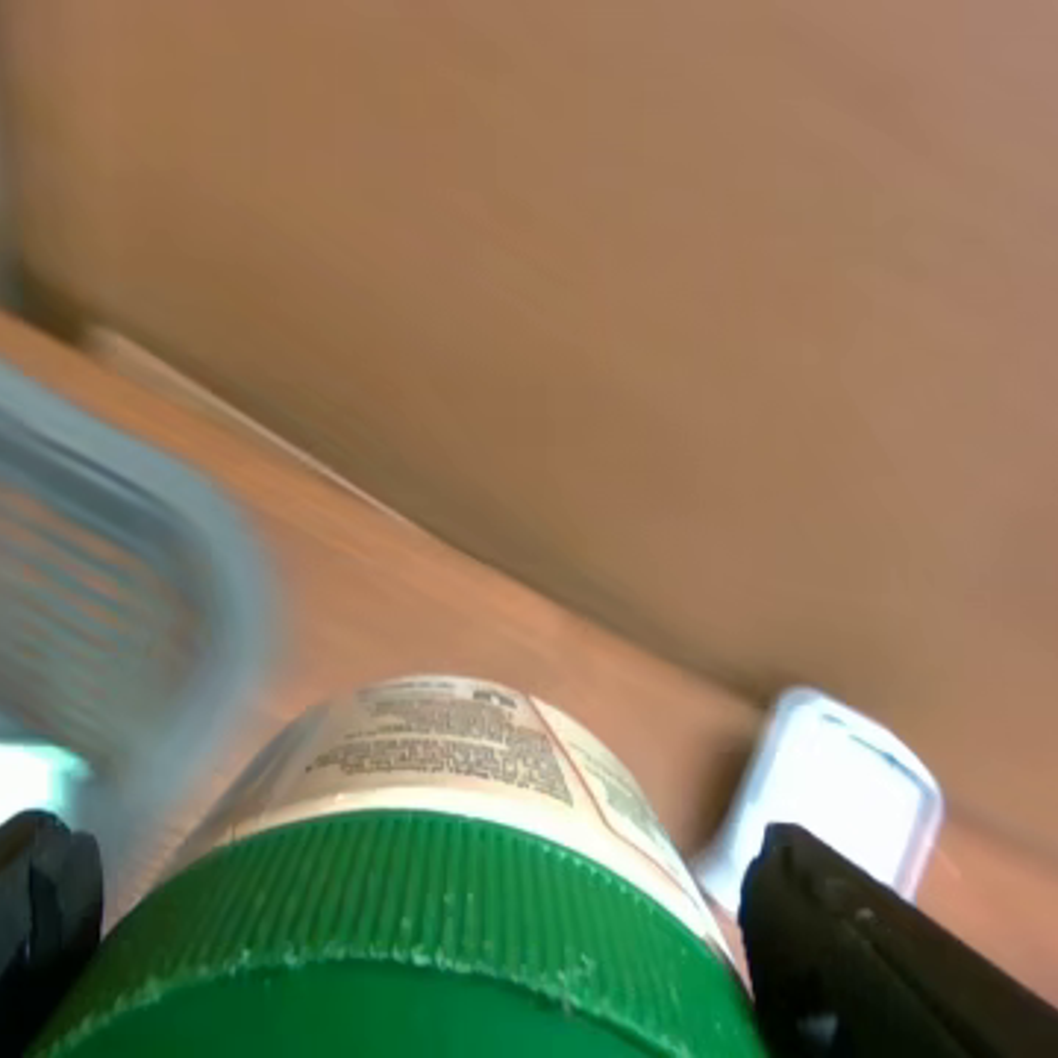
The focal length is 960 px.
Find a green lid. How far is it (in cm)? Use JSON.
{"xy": [377, 936], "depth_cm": 6.8}
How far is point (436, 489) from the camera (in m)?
0.680
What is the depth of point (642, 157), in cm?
44.5
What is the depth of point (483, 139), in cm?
47.7
